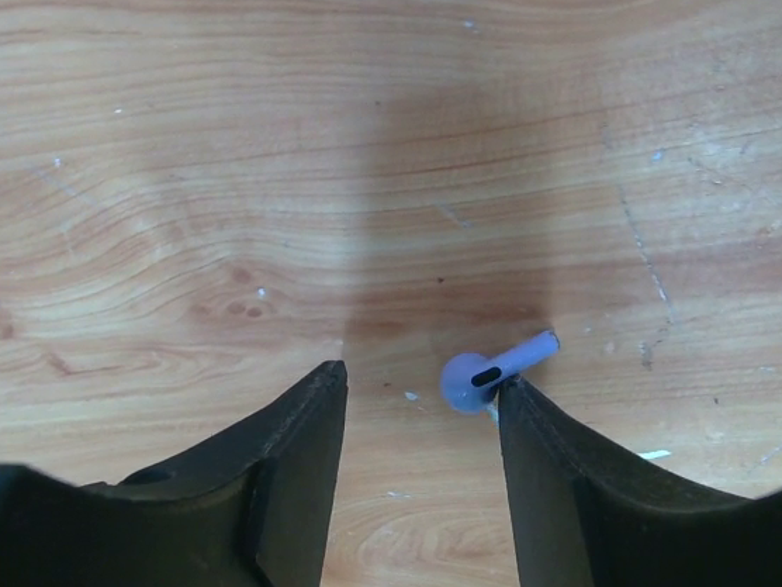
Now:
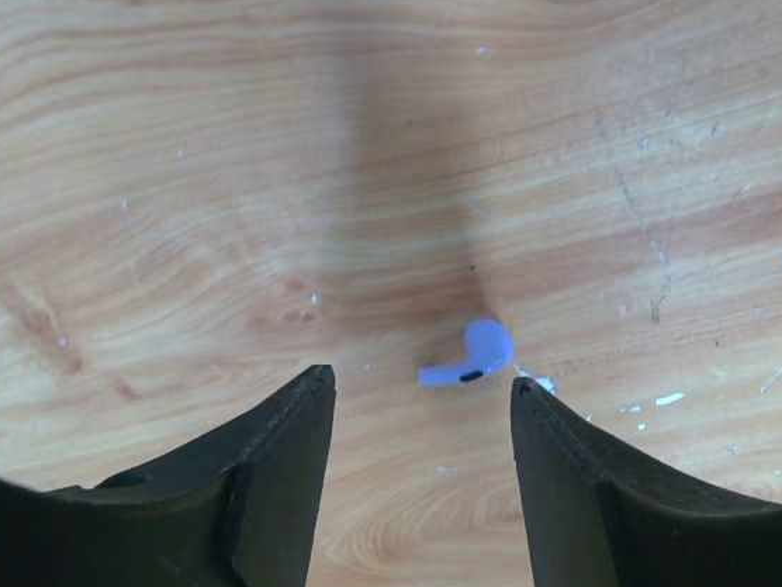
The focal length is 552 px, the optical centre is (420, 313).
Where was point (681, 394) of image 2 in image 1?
[667, 452]
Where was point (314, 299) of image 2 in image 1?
[261, 293]
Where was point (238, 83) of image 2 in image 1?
[184, 36]
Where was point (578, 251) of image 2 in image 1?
[564, 276]
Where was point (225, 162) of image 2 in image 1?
[168, 127]
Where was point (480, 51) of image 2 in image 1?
[467, 24]
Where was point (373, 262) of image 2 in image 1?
[328, 260]
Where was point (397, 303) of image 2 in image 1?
[352, 309]
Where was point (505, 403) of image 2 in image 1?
[466, 434]
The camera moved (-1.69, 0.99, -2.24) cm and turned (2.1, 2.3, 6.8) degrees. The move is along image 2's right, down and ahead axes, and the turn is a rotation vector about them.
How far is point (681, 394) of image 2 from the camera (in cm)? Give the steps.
Match in image 1: (667, 452)
Lens distortion: small
Without the rotation = (667, 452) rotated by (-2.1, -2.3, -6.8) degrees = (659, 442)
Disparity in y = 442 - 394 = 48 px
Pixels from centre = 442 - 313 = 129 px
Depth = (focal length * move down - pixels from centre * move ahead) / disparity = (552 * 0.99 - 129 * (-2.24)) / 48 = (546.48 - (-288.96)) / 48 = 835.44 / 48 = 17.4 cm
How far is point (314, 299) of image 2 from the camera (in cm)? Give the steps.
Match in image 1: (261, 293)
Lens distortion: small
Without the rotation = (261, 293) rotated by (-2.1, -2.3, -6.8) degrees = (237, 334)
Disparity in x = 237 - 314 = -77 px
Pixels from centre = 237 - 420 = -183 px
Depth = (focal length * move right - pixels from centre * move ahead) / disparity = (552 * (-1.69) - (-183) * (-2.24)) / (-77) = (-932.88 - 409.92) / (-77) = -1342.8 / (-77) = 17.4 cm
